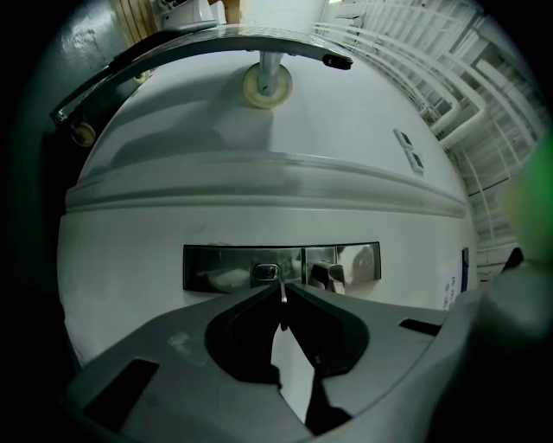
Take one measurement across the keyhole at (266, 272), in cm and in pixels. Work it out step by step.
Physical size: about 3.6 cm
Opposite edges: (252, 272), (280, 272)
Size in pixels = 280 - 252 = 28 px
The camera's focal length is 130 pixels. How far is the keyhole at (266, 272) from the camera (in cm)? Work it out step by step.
Distance = focal length * physical size / size in pixels = 130 * 3.6 / 28 = 16.7 cm
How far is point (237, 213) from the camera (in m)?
0.189
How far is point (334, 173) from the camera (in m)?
0.232
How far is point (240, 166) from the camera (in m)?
0.214
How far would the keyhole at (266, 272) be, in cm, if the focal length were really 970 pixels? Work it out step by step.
Distance = focal length * physical size / size in pixels = 970 * 3.6 / 28 = 124.7 cm
